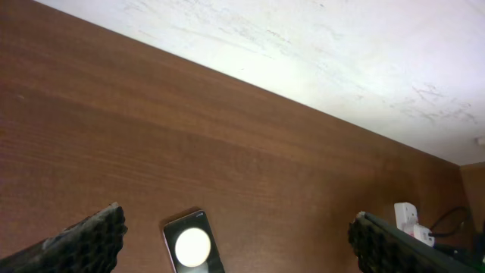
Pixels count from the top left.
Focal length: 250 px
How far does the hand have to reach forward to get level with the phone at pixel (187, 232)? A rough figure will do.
21 centimetres
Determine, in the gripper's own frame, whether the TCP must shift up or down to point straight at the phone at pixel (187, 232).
down
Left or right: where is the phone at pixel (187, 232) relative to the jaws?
left
